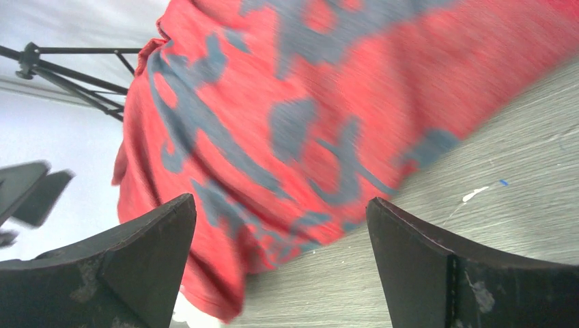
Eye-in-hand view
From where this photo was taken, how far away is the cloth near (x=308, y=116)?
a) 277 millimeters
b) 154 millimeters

a

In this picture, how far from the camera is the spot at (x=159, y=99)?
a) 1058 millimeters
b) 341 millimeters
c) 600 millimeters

b

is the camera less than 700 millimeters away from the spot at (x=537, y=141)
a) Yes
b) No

a

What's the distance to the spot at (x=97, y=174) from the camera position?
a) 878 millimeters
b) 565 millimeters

a

